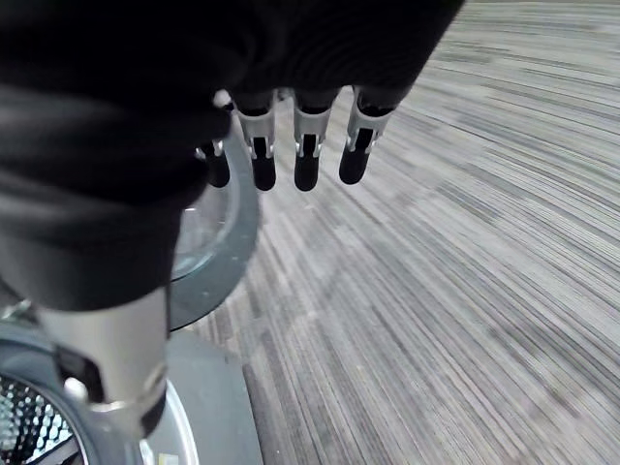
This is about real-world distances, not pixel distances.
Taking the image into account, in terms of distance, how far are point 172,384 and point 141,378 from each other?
13.35 inches

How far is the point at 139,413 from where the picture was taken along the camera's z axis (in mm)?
108

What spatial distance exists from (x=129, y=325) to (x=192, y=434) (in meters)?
0.35

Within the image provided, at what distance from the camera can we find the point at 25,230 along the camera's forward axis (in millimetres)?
46

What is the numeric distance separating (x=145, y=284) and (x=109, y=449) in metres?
0.34

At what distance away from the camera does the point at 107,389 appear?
85 mm

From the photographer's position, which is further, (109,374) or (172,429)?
(172,429)

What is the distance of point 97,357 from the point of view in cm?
7.2

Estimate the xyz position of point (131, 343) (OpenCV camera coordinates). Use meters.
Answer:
(-0.041, 0.022, 0.072)

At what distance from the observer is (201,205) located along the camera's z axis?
201 millimetres

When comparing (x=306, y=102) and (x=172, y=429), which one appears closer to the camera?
(x=306, y=102)

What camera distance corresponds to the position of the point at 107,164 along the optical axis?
0.146 ft

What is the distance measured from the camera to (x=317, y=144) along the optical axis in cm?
16.4

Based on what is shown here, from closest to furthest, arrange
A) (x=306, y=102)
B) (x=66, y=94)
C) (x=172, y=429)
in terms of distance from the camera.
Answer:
(x=66, y=94), (x=306, y=102), (x=172, y=429)

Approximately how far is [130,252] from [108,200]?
1.2 cm

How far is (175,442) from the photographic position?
32.7cm

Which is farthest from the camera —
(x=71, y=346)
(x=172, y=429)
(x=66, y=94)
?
(x=172, y=429)

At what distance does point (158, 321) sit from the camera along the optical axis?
0.241 ft

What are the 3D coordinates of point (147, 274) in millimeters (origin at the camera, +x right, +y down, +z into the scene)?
(-31, 5, 61)

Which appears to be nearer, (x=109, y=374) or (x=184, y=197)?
(x=184, y=197)

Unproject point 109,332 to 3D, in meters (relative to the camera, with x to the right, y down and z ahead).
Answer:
(-0.043, 0.018, 0.067)
